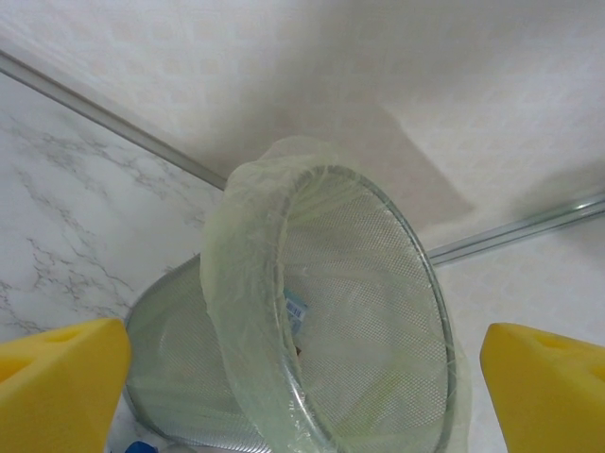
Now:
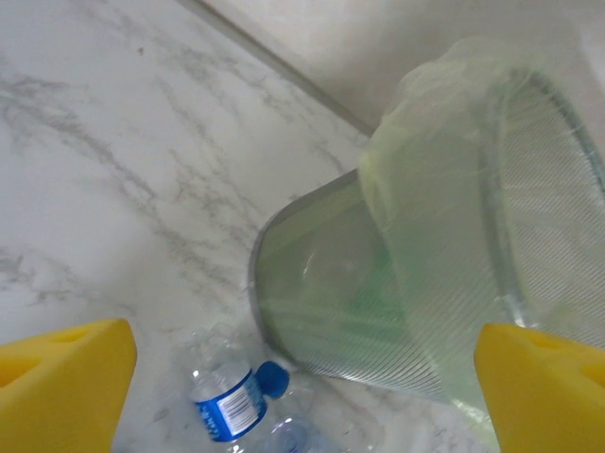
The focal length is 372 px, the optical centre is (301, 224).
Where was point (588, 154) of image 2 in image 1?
[400, 222]
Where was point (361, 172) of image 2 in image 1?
[201, 256]
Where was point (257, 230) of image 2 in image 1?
[127, 307]
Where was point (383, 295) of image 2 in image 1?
[215, 369]
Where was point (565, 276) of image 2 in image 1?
[400, 324]
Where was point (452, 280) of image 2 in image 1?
[251, 356]
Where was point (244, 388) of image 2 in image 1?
out of view
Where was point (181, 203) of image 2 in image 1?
[39, 290]
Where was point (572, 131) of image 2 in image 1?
[384, 205]
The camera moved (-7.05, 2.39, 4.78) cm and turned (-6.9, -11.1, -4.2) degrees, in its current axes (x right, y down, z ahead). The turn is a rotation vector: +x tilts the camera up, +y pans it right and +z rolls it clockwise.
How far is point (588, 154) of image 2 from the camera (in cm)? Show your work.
Match in image 1: (400, 222)
Lens distortion: small
Without the rotation = (400, 222) rotated by (6.9, 11.1, 4.2) degrees = (485, 186)
Disparity in x = 485 - 588 = -103 px
Pixels from centre = 485 - 301 = 184 px
Depth = (focal length * move right - pixels from centre * move ahead) / disparity = (372 * (-7.05) - 184 * 4.78) / (-103) = (-2622.6 - 879.52) / (-103) = -3502.12 / (-103) = 34.0 cm
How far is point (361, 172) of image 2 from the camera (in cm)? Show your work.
Match in image 1: (201, 256)
Lens distortion: small
Without the rotation = (201, 256) rotated by (6.9, 11.1, 4.2) degrees = (275, 206)
Disparity in x = 275 - 361 = -86 px
Pixels from centre = 275 - 301 = -26 px
Depth = (focal length * move right - pixels from centre * move ahead) / disparity = (372 * (-7.05) - (-26) * 4.78) / (-86) = (-2622.6 - (-124.28)) / (-86) = -2498.32 / (-86) = 29.1 cm
